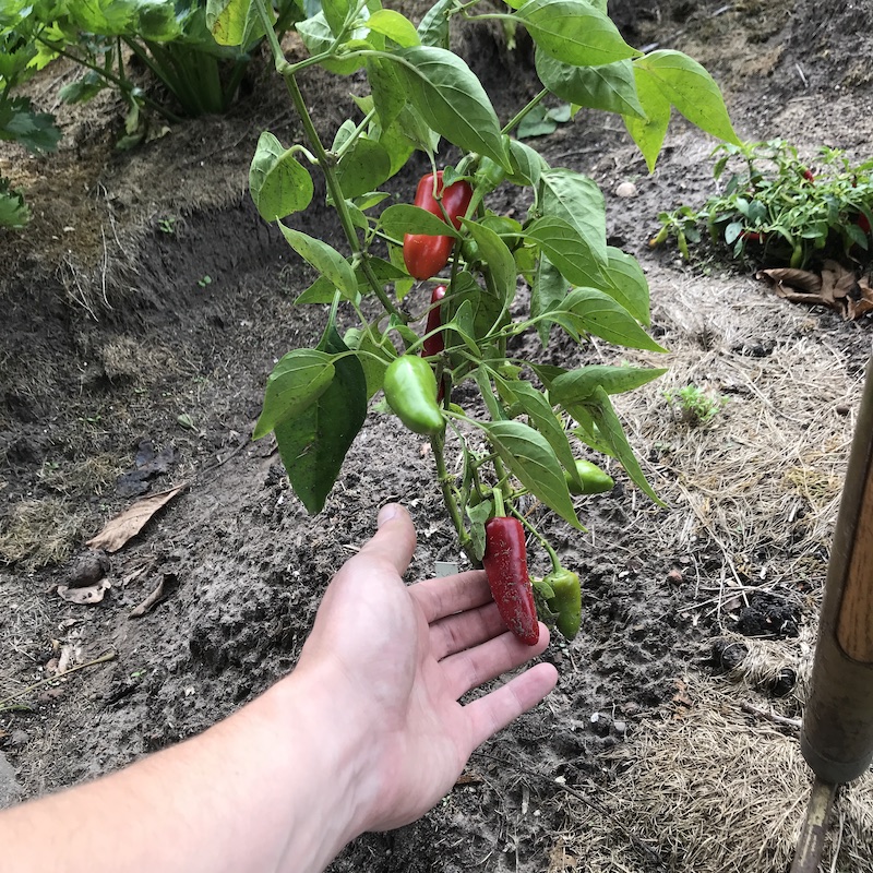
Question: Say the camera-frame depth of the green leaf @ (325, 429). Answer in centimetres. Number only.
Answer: 59.3

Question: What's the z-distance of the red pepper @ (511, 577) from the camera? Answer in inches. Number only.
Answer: 26.6

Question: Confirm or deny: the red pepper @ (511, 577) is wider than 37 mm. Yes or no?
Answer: no

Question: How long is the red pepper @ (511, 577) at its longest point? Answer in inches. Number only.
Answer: 3.2

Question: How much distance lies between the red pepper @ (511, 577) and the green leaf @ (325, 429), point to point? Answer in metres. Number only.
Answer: 0.165

